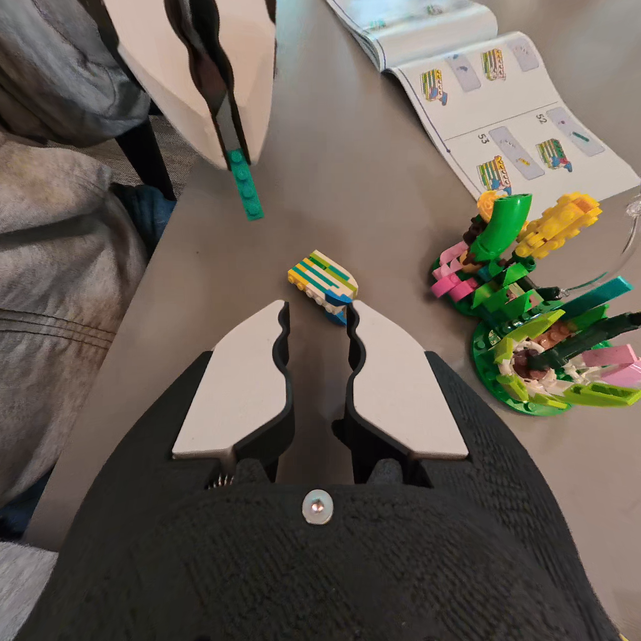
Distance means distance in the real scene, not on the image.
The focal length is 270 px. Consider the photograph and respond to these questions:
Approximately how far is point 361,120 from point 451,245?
0.446ft

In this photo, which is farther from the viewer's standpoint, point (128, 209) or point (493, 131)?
point (128, 209)

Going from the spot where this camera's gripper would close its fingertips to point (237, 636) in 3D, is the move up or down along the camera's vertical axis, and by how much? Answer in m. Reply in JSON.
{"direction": "down", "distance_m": 0.051}

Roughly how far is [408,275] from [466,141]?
0.439 ft

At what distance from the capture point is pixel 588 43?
25.9cm

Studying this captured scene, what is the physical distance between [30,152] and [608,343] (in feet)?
1.193

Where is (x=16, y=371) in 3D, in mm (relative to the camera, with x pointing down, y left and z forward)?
(34, 201, 177)

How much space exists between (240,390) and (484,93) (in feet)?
1.000

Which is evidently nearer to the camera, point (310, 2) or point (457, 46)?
point (457, 46)

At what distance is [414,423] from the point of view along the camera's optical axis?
69mm

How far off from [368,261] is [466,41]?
0.843 ft

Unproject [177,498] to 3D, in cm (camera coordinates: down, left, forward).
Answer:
(3.6, 2.9, 5.5)

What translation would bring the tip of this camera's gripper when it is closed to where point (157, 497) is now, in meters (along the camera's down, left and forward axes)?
(0.044, 0.033, -0.090)

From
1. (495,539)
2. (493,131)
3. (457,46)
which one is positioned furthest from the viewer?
(457,46)

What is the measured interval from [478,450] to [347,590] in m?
0.041

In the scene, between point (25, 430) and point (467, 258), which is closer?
point (467, 258)

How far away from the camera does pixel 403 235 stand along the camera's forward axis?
0.190 meters

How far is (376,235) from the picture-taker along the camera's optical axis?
19.0 cm

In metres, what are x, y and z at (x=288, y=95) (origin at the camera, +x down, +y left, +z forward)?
(-0.198, 0.028, 0.236)

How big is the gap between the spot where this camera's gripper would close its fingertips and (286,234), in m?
0.074

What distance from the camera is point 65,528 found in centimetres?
13.4

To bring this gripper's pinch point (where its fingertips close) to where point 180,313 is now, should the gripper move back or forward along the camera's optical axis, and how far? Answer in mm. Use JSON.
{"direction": "forward", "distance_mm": 27}

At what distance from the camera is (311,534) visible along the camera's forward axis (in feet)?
0.152

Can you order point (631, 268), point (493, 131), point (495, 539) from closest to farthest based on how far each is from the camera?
point (495, 539)
point (631, 268)
point (493, 131)

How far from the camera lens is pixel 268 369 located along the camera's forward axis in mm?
86

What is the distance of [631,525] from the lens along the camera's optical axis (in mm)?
134

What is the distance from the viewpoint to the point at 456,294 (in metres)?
0.163
